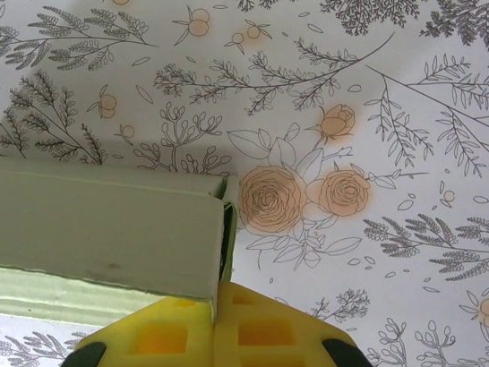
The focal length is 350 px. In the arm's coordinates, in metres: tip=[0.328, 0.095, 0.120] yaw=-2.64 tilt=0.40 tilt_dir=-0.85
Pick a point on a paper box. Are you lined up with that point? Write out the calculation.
Paper box: pixel (81, 243)
Going straight down, the gripper lands at: (227, 222)
Error right in the image ~ -0.032 m
Error up in the image ~ 0.018 m, ignoring height (the point only appears below the landing spot because of the viewpoint)
Image right, in the arm's axes = (cos(yaw), sin(yaw)) = (cos(-2.64), sin(-2.64)) = (-0.877, -0.481)
Image up, in the arm's axes = (-sin(yaw), cos(yaw)) = (0.481, -0.877)
Move = error right * image right + error up * image up = -0.032 * (-0.877, -0.481) + 0.018 * (0.481, -0.877) = (0.037, 0.000) m
Goal = tip + move = (0.328, 0.095) + (0.037, 0.000) = (0.365, 0.095) m
Length of the move = sqrt(0.037**2 + 0.000**2) = 0.037 m
Lined up (within 0.02 m)? 0.037 >= 0.02, so no
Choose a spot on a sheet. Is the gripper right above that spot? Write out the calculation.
Sheet: pixel (322, 78)
Going straight down, the gripper lands at: (227, 222)
Error right in the image ~ 0.053 m
Error up in the image ~ 0.080 m
Image right, in the arm's axes = (cos(yaw), sin(yaw)) = (cos(-2.64), sin(-2.64)) = (-0.877, -0.481)
Image up, in the arm's axes = (-sin(yaw), cos(yaw)) = (0.481, -0.877)
Move = error right * image right + error up * image up = 0.053 * (-0.877, -0.481) + 0.080 * (0.481, -0.877) = (-0.008, -0.096) m
Goal = tip + move = (0.328, 0.095) + (-0.008, -0.096) = (0.320, -0.001) m
Length of the move = sqrt((-0.008)**2 + (-0.096)**2) = 0.096 m
Lined up (within 0.02 m)? 0.096 >= 0.02, so no
